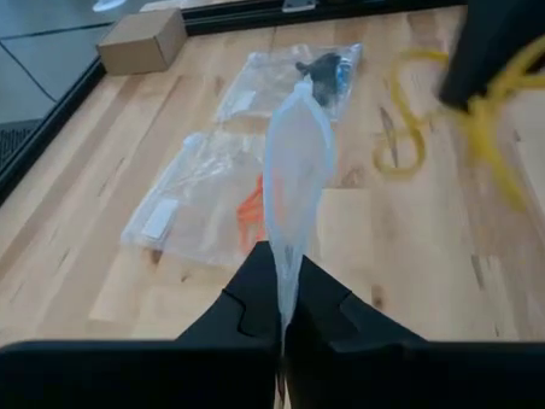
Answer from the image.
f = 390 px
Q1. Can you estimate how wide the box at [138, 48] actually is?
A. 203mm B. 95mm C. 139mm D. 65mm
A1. C.

